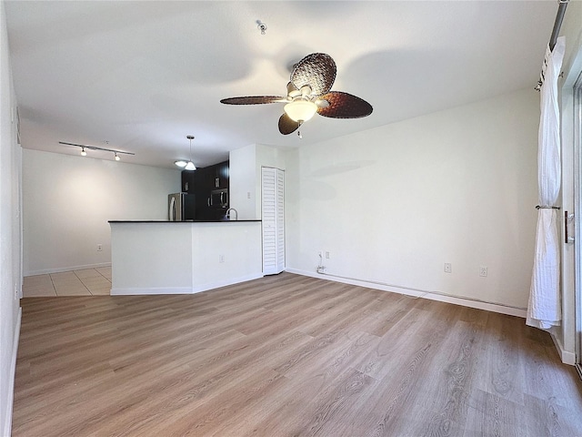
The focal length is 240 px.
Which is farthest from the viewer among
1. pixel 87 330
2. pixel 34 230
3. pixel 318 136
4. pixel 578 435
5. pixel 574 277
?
pixel 34 230

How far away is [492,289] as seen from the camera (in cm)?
272

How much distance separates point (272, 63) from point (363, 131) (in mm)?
2109

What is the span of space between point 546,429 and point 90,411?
7.96 ft

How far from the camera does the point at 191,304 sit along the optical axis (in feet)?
10.0

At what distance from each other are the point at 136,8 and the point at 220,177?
14.1ft

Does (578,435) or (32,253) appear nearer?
(578,435)

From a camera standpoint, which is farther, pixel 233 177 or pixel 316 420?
pixel 233 177

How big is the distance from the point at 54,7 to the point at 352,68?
6.79ft

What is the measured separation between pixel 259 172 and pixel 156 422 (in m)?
3.67

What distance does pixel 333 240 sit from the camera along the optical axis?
13.6ft

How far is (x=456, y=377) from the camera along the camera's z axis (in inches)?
64.6

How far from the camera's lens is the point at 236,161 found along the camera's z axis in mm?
4684

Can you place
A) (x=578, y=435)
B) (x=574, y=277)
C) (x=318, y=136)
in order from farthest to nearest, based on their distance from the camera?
(x=318, y=136) → (x=574, y=277) → (x=578, y=435)

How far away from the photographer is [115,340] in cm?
215

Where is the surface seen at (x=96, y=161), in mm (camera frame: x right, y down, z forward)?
(-4288, -1255, 5375)

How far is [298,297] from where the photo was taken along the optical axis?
3.30 meters

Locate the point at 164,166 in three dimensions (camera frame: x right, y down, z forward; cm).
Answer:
(-322, -133, 617)

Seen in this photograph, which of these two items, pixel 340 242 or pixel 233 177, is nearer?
pixel 340 242

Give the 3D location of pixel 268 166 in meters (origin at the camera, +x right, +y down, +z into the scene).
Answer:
(-0.41, -0.97, 4.53)

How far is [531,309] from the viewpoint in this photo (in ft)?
6.31

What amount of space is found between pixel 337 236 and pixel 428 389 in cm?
265

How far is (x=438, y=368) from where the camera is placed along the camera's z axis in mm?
1738
